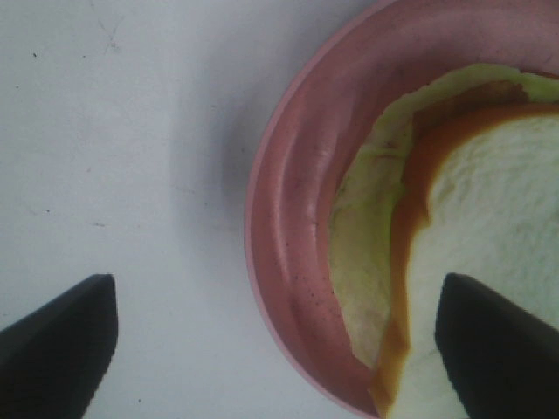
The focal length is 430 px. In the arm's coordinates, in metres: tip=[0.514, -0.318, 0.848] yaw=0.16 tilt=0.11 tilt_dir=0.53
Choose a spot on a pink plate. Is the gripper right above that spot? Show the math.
Pink plate: at (288, 219)
Where the gripper would land: (257, 203)
Offset right in the picture ≈ 0.015 m
Offset up in the picture ≈ -0.012 m
Picture right, in the arm's axes = (cos(yaw), sin(yaw)) = (cos(0.16), sin(0.16)) = (0.987, 0.159)
Picture up, in the arm's axes = (-sin(yaw), cos(yaw)) = (-0.159, 0.987)
Move = offset right · picture right + offset up · picture up = 0.015 · (0.987, 0.159) + (-0.012) · (-0.159, 0.987) = (0.017, -0.009) m
Target = tip + move = (0.514, -0.318) + (0.017, -0.009) = (0.531, -0.327) m
Distance to move = √(0.017² + (-0.009)²) = 0.019 m
Lined up (within 0.02 m)? 0.019 < 0.02, so yes
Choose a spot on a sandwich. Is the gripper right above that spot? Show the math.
Sandwich: at (489, 201)
Where the gripper would land: (257, 203)
Offset right in the picture ≈ 0.088 m
Offset up in the picture ≈ 0.011 m
Picture right, in the arm's axes = (cos(yaw), sin(yaw)) = (cos(0.16), sin(0.16)) = (0.987, 0.159)
Picture up, in the arm's axes = (-sin(yaw), cos(yaw)) = (-0.159, 0.987)
Move = offset right · picture right + offset up · picture up = 0.088 · (0.987, 0.159) + 0.011 · (-0.159, 0.987) = (0.085, 0.025) m
Target = tip + move = (0.514, -0.318) + (0.085, 0.025) = (0.599, -0.293) m
Distance to move = √(0.085² + 0.025²) = 0.089 m
Lined up (within 0.02 m)? 0.089 ≥ 0.02, so no
